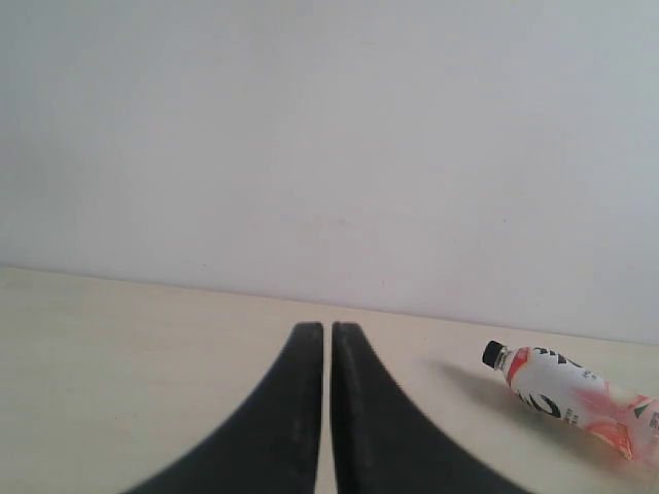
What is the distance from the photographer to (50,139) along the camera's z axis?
60.6 cm

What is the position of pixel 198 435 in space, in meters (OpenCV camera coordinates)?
(-0.109, 0.178, 0.430)

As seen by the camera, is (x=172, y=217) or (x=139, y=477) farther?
(x=172, y=217)

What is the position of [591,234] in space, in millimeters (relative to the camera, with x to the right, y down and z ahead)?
(381, 14, 738)

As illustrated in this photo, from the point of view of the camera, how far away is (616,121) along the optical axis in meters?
0.680

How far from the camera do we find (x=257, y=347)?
580mm

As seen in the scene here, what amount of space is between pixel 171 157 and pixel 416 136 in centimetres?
31.1

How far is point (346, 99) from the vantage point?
628mm

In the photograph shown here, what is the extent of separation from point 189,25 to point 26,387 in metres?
0.404

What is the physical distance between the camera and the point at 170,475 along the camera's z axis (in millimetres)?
60

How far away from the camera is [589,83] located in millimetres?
657

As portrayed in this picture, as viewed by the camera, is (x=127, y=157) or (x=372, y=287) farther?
(x=372, y=287)

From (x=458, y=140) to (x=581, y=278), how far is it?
29.8cm

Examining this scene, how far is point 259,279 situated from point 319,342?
1.991 ft

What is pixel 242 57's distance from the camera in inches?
23.48

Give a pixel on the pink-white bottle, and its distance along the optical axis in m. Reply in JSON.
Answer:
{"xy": [571, 395], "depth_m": 0.533}

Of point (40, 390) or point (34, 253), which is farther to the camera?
point (34, 253)

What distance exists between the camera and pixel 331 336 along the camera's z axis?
10.7cm
